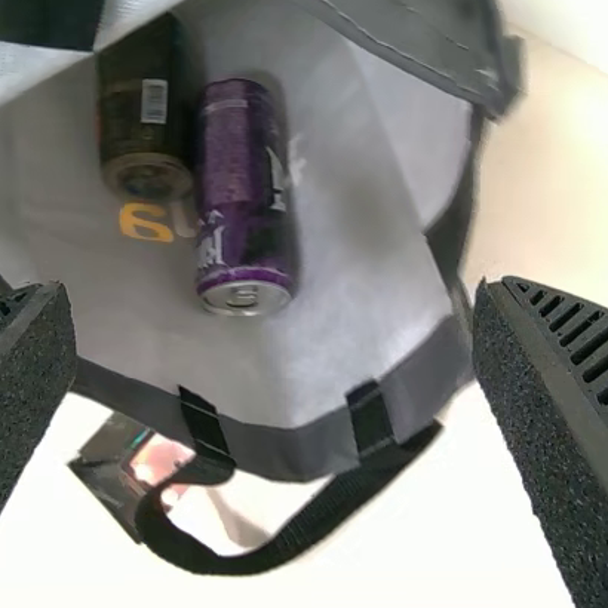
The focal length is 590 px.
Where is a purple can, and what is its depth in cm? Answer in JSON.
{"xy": [246, 238], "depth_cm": 33.9}
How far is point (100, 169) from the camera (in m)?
0.381
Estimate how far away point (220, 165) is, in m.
0.358
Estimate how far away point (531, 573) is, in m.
0.307
